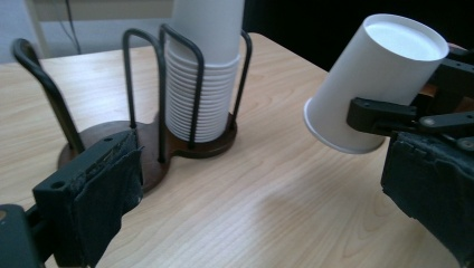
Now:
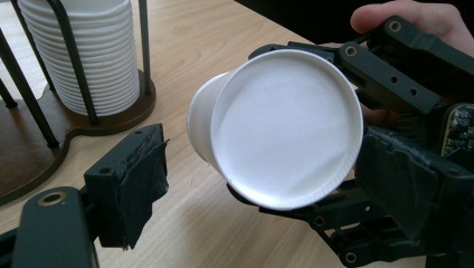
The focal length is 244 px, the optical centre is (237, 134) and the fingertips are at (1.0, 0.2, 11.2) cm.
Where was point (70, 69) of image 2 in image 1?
[190, 104]
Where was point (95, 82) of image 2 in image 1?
[202, 114]
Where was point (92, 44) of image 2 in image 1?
[210, 86]
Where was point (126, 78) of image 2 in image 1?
[222, 114]
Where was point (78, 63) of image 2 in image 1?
[198, 99]
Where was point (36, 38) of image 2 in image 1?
[170, 79]
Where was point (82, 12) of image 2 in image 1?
[211, 64]
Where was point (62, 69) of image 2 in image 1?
[182, 103]
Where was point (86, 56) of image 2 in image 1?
[204, 95]
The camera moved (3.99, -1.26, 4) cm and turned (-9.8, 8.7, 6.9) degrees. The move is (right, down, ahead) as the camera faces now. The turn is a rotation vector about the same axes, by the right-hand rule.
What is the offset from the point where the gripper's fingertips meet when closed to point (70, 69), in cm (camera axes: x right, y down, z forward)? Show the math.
In image 1: (190, 104)
Lens distortion: small
With the camera's turn undone = (190, 104) rotated by (9.8, -8.7, -6.9) degrees = (141, 67)
Disparity in x = 141 − 70 = 71 px
Pixels from centre = 141 − 237 = -96 px
Depth = (focal length × move right − pixels from centre × move ahead) ÷ disparity = (244 × 3.99 − (-96) × 4) ÷ 71 = (973.56 − (-384)) ÷ 71 = 1357.56 ÷ 71 = 19.1 cm
Right of the camera = (x − centre x) × depth ÷ focal length = (70 − 237) × 19.1 ÷ 244 = -13.1 cm
Down from the camera = (y − centre y) × depth ÷ focal length = (69 − 134) × 19.1 ÷ 244 = -5.1 cm
From the fingertips = (right, down, depth) − fingertips = (-13.1, -5.1, 19.1) − (1.0, 0.2, 11.2) = (-14.1, -5.3, 7.9) cm
Between the fingers? no
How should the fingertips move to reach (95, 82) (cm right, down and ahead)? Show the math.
In image 1: (202, 114)
Lens distortion: small
With the camera's turn undone = (202, 114) rotated by (9.8, -8.7, -6.9) degrees = (157, 77)
Disparity in x = 157 − 95 = 62 px
Pixels from centre = 157 − 237 = -80 px
Depth = (focal length × move right − pixels from centre × move ahead) ÷ disparity = (244 × 3.99 − (-80) × 4) ÷ 62 = (973.56 − (-320)) ÷ 62 = 1293.56 ÷ 62 = 20.9 cm
Right of the camera = (x − centre x) × depth ÷ focal length = (95 − 237) × 20.9 ÷ 244 = -12.2 cm
Down from the camera = (y − centre y) × depth ÷ focal length = (82 − 134) × 20.9 ÷ 244 = -4.5 cm
From the fingertips = (right, down, depth) − fingertips = (-12.2, -4.5, 20.9) − (1.0, 0.2, 11.2) = (-13.2, -4.7, 9.7) cm
Between the fingers? no
